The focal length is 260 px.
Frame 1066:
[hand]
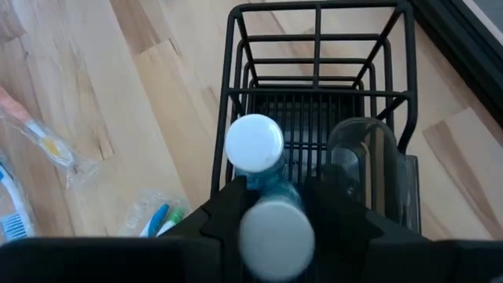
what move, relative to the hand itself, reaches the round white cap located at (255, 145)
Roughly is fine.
To get to the round white cap located at (255, 145): 0.01 metres to the left, 0.02 metres up and 0.01 metres back.
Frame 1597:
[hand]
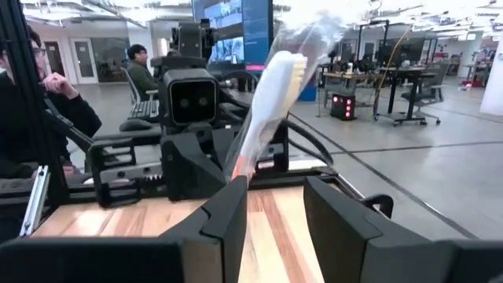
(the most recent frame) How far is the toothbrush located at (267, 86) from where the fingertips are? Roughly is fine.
It's 0.04 metres.
